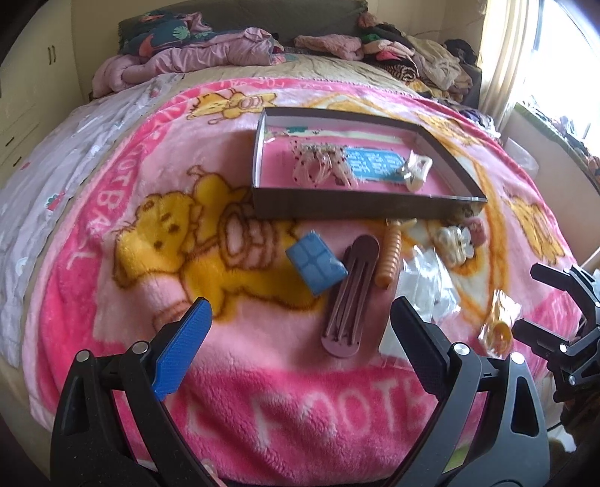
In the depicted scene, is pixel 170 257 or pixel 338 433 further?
pixel 170 257

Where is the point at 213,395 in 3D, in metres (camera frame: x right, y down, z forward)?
(-0.058, 0.105, 0.122)

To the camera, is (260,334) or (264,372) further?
(260,334)

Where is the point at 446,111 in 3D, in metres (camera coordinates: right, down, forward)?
(0.508, -0.444, 0.589)

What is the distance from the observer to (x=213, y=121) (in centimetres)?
37.8

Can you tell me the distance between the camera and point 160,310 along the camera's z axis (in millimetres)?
145

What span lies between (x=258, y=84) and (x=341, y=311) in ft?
2.048

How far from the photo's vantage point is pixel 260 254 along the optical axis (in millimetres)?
202

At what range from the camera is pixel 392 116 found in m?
0.483

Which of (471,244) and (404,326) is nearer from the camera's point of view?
(404,326)

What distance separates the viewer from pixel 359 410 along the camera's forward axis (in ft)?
0.438

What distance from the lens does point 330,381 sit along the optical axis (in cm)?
14.7

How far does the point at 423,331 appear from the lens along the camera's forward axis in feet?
0.259

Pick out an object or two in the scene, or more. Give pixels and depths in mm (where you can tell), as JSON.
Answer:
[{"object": "blue square clip", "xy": [315, 262], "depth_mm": 176}, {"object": "blue card", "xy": [375, 165], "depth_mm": 305}, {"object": "orange spiral clip", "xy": [392, 255], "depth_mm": 195}, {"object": "maroon hair clip", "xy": [352, 292], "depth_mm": 183}, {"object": "pink cartoon blanket", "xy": [187, 224], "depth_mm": 213}, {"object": "window", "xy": [554, 56]}]

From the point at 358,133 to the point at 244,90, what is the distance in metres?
0.356

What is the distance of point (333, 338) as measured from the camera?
0.155 meters

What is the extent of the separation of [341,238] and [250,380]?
0.497ft

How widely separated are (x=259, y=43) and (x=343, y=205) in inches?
46.02
